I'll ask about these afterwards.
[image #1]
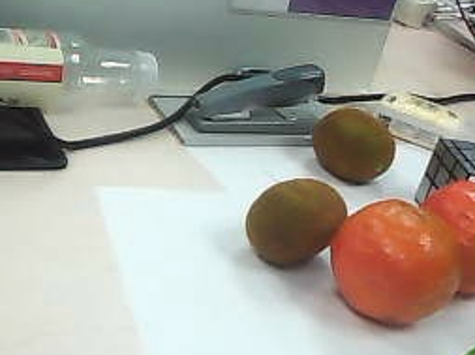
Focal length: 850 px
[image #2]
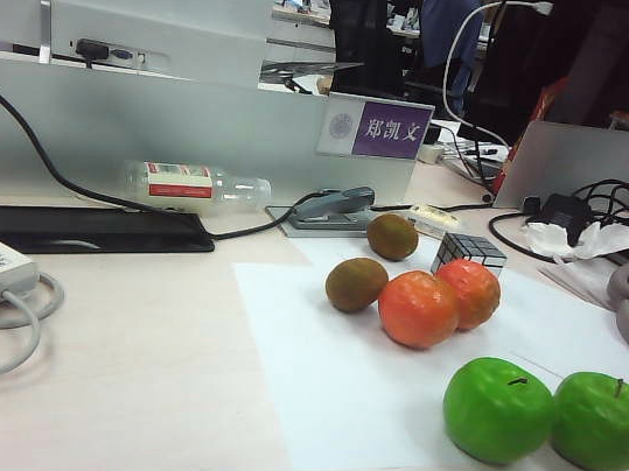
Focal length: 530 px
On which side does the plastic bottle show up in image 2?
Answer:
Left.
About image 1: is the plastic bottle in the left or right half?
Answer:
Left.
